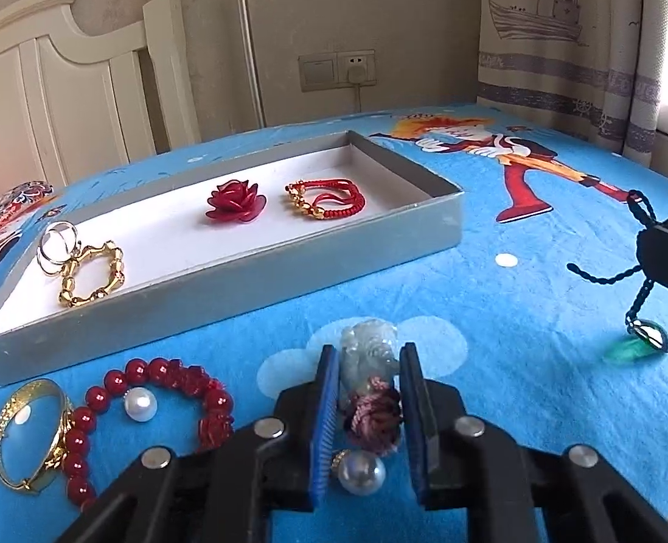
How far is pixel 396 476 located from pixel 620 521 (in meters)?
0.071

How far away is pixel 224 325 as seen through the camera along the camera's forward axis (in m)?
0.174

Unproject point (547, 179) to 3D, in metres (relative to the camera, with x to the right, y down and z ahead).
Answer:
(0.180, -0.079, 0.275)

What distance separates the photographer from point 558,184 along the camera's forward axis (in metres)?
0.265

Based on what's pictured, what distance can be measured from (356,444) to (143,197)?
0.898ft

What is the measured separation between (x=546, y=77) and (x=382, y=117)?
0.289 metres

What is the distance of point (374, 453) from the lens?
0.344ft

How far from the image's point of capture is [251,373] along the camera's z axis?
5.81 inches

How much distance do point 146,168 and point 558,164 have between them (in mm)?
500

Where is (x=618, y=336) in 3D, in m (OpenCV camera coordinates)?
(0.123, 0.030, 0.128)

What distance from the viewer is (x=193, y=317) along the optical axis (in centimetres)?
17.0

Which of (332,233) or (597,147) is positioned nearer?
(332,233)

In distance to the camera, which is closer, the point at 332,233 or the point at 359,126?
the point at 332,233

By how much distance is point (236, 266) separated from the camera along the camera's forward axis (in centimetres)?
16.2

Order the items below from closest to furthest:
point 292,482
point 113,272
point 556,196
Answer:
point 292,482 < point 113,272 < point 556,196

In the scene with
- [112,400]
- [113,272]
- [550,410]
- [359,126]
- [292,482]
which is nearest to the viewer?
[292,482]

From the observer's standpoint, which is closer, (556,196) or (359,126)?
(556,196)

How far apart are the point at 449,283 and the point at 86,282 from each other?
23.6 cm

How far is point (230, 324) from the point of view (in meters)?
0.175

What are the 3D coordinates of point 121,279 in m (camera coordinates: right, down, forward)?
(-0.134, 0.005, 0.210)

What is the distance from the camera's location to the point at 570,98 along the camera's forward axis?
0.476 m

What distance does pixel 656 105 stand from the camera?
0.270 m

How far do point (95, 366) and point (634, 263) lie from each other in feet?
0.980
